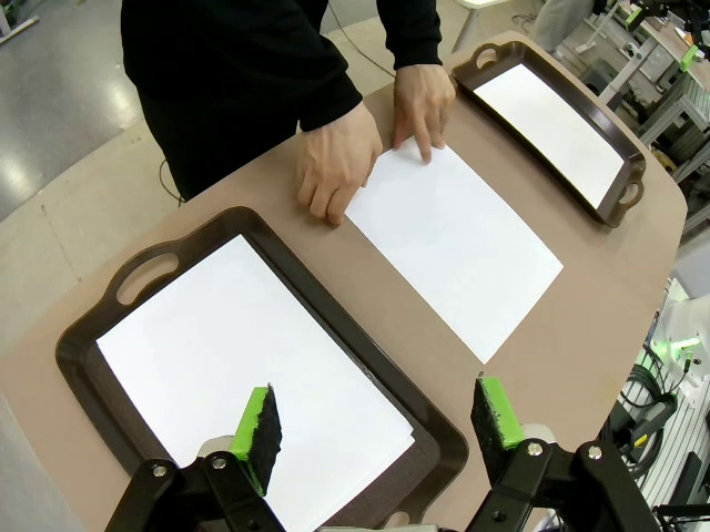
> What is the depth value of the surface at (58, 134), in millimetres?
~1354 mm
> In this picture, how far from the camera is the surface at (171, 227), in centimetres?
~43.6 cm
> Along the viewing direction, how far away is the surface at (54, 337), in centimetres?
~36.1 cm
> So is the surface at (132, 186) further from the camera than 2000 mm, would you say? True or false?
false
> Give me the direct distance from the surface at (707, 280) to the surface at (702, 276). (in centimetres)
~3.3 cm
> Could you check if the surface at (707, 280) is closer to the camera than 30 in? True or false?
false
